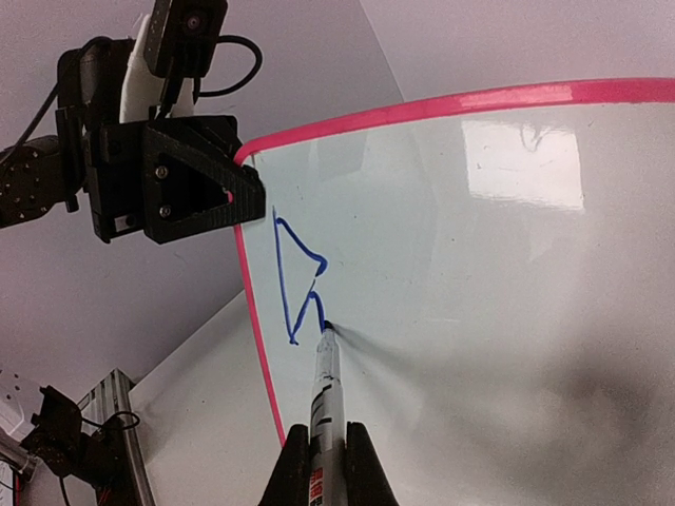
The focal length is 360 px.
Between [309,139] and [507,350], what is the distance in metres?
0.10

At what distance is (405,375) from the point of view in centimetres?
13.0

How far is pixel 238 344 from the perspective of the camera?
52.1cm

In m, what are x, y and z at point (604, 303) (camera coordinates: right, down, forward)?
(0.071, 0.013, 0.075)

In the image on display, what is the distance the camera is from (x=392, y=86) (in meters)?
0.73

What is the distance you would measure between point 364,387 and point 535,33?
53.7 cm

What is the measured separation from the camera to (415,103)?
9.8cm

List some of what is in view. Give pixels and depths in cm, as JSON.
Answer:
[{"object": "whiteboard", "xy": [454, 274], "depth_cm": 10.6}]

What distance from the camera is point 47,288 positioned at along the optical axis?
0.45m

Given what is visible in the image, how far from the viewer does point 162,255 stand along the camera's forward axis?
56.0 cm

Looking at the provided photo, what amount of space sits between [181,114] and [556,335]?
227 mm

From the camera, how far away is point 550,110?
72 mm

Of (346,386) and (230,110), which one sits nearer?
(346,386)

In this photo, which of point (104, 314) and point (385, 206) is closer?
point (385, 206)

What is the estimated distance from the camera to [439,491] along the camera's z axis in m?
0.13

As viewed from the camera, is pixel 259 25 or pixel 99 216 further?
pixel 259 25

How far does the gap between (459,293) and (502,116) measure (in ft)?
0.18

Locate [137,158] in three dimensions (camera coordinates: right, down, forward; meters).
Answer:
(-0.104, -0.052, 0.175)
